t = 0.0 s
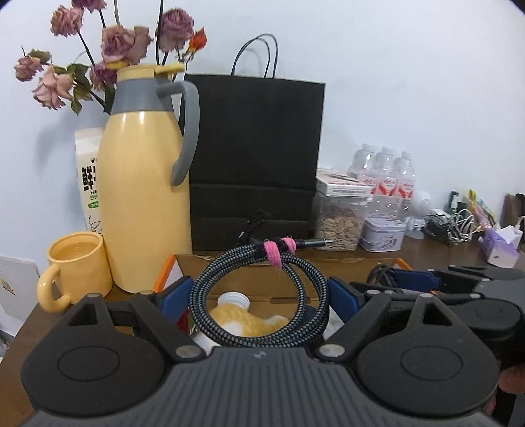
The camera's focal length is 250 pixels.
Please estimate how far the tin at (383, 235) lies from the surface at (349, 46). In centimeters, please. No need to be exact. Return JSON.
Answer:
{"result_cm": 45}
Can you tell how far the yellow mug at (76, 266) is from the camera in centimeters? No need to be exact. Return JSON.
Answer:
{"result_cm": 25}
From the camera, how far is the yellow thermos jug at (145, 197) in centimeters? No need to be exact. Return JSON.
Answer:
{"result_cm": 28}
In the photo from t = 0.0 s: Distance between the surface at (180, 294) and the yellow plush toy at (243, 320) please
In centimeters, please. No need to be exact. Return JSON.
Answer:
{"result_cm": 12}
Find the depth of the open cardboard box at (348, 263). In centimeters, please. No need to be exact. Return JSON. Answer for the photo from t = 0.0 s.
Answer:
{"result_cm": 33}
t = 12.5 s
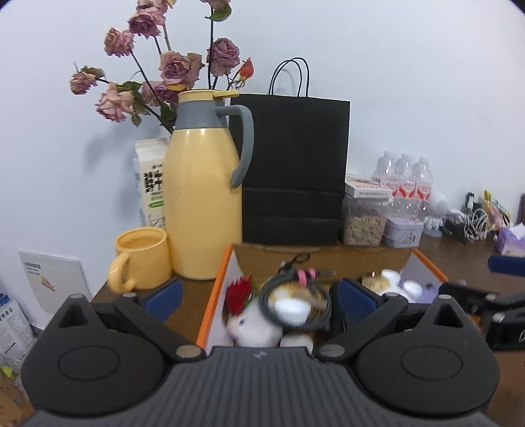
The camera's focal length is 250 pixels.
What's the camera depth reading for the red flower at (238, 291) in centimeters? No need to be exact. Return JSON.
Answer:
{"result_cm": 29}
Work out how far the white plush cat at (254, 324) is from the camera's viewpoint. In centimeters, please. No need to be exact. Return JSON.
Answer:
{"result_cm": 26}
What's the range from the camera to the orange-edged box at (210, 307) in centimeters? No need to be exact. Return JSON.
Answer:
{"result_cm": 24}
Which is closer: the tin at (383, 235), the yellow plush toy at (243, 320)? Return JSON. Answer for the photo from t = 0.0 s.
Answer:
{"result": "yellow plush toy"}
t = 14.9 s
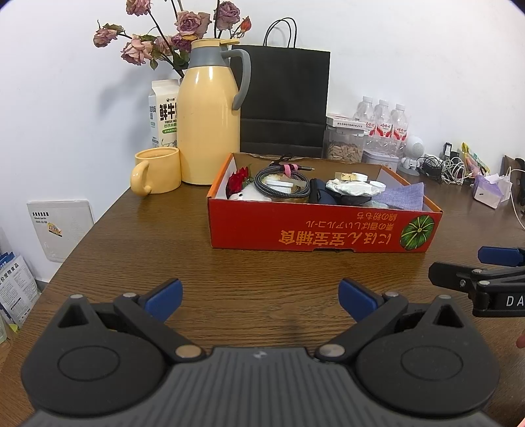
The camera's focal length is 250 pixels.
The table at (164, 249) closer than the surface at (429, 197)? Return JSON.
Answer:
{"result": true}
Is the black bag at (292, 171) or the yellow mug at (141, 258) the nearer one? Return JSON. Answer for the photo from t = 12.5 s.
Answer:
{"result": "yellow mug"}
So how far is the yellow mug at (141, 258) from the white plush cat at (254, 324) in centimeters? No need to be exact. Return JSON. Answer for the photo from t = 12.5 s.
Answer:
{"result_cm": 21}
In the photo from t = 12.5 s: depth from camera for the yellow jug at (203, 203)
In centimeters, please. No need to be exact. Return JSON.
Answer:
{"result_cm": 37}
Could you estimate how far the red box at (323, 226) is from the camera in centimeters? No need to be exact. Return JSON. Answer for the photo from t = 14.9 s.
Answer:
{"result_cm": 29}
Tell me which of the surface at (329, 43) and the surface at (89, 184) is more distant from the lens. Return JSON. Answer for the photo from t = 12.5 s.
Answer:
{"result": "surface at (89, 184)"}
